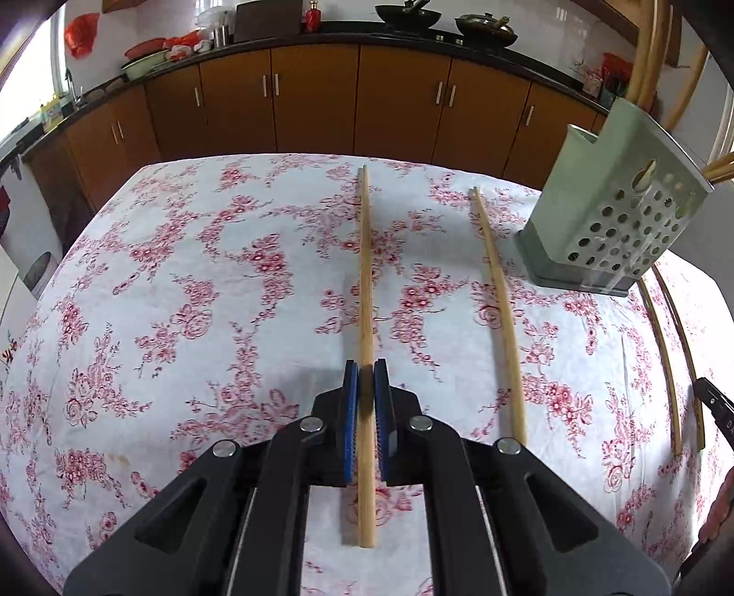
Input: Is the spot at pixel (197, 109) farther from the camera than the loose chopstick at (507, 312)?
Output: yes
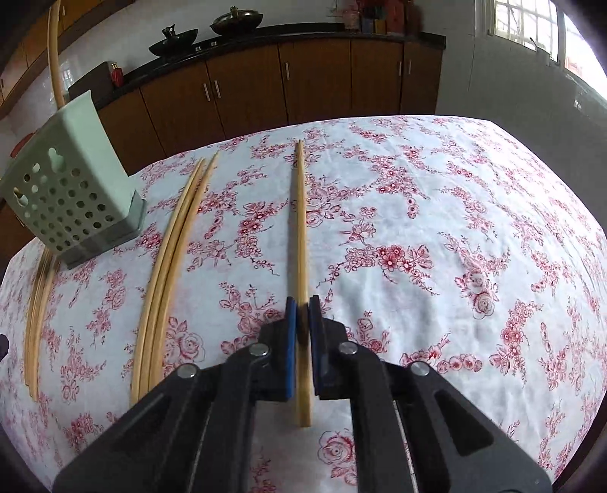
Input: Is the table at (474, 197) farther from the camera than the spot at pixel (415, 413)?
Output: yes
